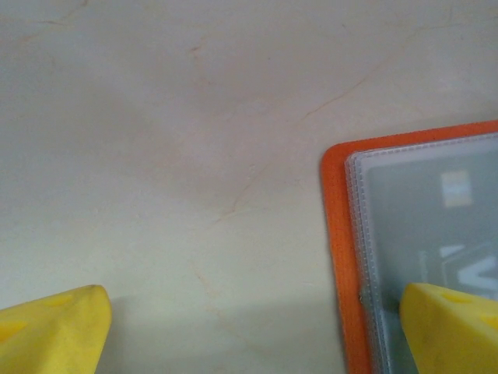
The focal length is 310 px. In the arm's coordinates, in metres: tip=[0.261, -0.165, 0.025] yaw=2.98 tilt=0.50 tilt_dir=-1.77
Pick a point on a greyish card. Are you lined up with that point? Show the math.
Greyish card: pixel (459, 226)
Going straight down, the gripper lands at: (253, 291)
Gap right in the image ≈ 0.068 m
Gap up in the image ≈ 0.021 m
Image right, in the arm's axes = (cos(yaw), sin(yaw)) = (cos(2.98), sin(2.98)) = (-0.987, 0.161)
Image up, in the arm's axes = (-sin(yaw), cos(yaw)) = (-0.161, -0.987)
Move = gap right × image right + gap up × image up = 0.068 × (-0.987, 0.161) + 0.021 × (-0.161, -0.987) = (-0.070, -0.010) m
Target = tip + move = (0.261, -0.165) + (-0.070, -0.010) = (0.191, -0.175) m
Distance to move = √((-0.070)² + (-0.010)²) = 0.071 m
Lined up (within 0.02 m)? 0.071 ≥ 0.02, so no
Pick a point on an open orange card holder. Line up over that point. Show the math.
Open orange card holder: pixel (336, 234)
Going straight down, the gripper lands at: (253, 291)
Gap right in the image ≈ 0.028 m
Gap up in the image ≈ 0.019 m
Image right, in the arm's axes = (cos(yaw), sin(yaw)) = (cos(2.98), sin(2.98)) = (-0.987, 0.161)
Image up, in the arm's axes = (-sin(yaw), cos(yaw)) = (-0.161, -0.987)
Move = gap right × image right + gap up × image up = 0.028 × (-0.987, 0.161) + 0.019 × (-0.161, -0.987) = (-0.031, -0.014) m
Target = tip + move = (0.261, -0.165) + (-0.031, -0.014) = (0.230, -0.179) m
Distance to move = √((-0.031)² + (-0.014)²) = 0.034 m
Already lined up (within 0.02 m)? 0.034 ≥ 0.02, so no
